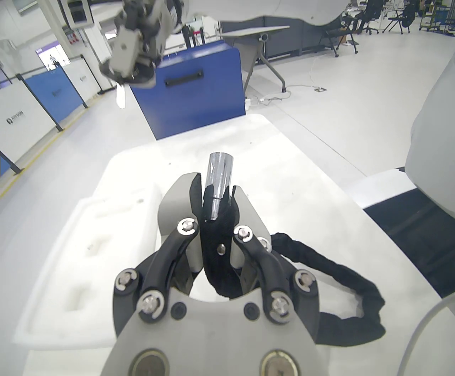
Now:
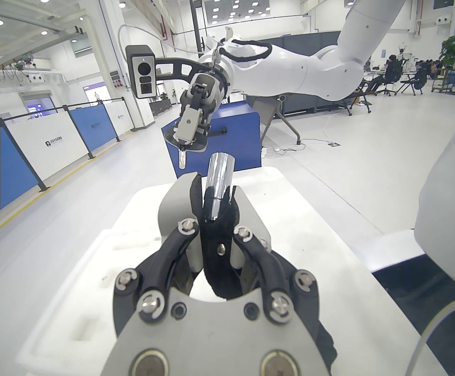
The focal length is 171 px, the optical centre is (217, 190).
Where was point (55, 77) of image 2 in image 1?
[2, 44]
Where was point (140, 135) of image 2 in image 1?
[109, 98]
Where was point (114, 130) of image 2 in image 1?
[79, 96]
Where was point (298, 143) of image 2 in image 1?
[284, 90]
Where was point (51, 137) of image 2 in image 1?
[11, 114]
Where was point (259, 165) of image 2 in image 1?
[243, 113]
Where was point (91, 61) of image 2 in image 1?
[39, 18]
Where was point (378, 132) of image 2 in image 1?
[365, 73]
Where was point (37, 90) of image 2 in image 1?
out of view
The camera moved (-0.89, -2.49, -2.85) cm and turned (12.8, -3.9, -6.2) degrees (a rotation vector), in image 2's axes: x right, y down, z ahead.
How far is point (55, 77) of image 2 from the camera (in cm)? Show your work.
Match in image 1: (2, 44)
Lens distortion: too large to triangulate
Depth by eye ≈ 482.7 cm
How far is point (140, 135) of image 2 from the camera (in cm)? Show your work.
Match in image 1: (109, 98)
Lens distortion: too large to triangulate
Depth by eye ≈ 496.6 cm
